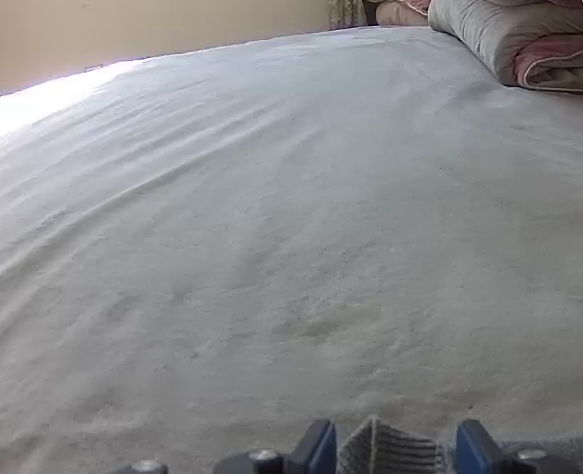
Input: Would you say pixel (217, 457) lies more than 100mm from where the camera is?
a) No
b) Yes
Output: b
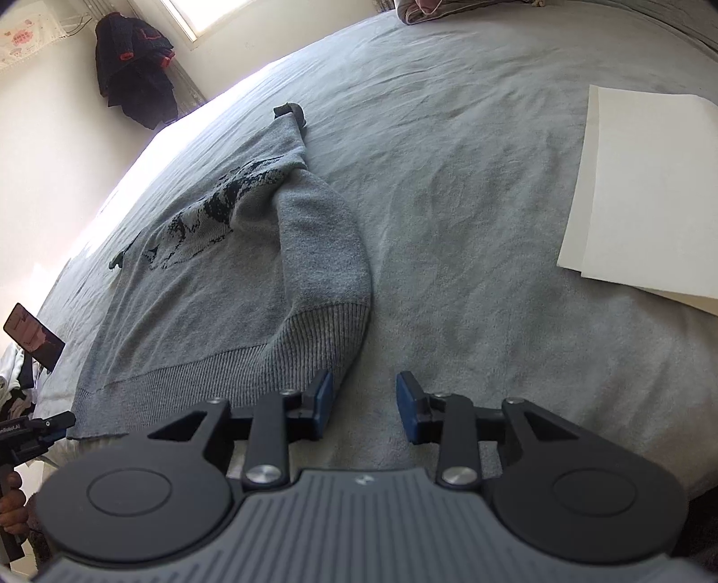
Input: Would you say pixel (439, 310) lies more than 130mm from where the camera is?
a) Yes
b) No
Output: a
